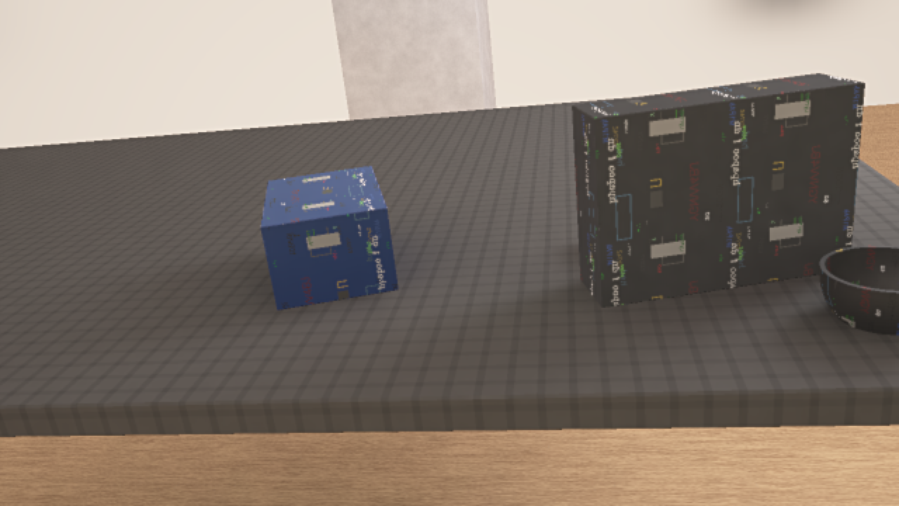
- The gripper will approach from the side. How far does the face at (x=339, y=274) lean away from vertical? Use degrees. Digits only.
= 0
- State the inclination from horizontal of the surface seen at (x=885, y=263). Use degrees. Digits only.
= 81
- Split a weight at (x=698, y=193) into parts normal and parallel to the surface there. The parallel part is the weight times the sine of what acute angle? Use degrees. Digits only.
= 90
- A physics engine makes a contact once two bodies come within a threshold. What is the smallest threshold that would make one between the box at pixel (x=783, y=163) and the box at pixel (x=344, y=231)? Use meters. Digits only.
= 0.18
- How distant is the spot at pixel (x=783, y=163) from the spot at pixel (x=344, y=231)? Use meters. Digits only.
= 0.39
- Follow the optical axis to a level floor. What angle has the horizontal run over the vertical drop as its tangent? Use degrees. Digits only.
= 69
